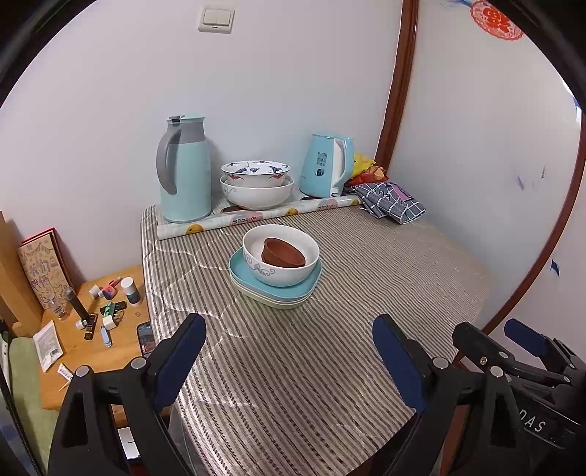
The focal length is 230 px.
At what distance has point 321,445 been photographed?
18.6cm

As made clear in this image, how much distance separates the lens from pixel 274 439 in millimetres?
188

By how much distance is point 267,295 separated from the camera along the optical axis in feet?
1.045

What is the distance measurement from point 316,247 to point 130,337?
450mm

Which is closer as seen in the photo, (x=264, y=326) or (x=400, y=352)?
(x=400, y=352)

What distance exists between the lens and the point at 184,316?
0.299 m

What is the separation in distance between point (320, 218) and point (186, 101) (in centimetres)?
47.1

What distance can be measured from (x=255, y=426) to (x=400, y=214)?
63.5cm

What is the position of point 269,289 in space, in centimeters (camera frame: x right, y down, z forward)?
(-3.0, 5.4, 33.7)

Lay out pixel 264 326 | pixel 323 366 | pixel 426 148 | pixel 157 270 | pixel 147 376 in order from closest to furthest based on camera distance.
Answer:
pixel 147 376 < pixel 323 366 < pixel 264 326 < pixel 157 270 < pixel 426 148

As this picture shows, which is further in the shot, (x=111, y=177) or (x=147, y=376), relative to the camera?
(x=111, y=177)

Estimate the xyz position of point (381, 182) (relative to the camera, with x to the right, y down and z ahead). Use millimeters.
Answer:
(333, -258, 735)

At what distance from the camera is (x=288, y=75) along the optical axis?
0.510m

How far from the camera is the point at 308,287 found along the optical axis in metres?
0.346

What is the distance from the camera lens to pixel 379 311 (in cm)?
36.1

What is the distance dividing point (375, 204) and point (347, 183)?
0.178 metres

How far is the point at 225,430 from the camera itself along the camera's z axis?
18.7 cm
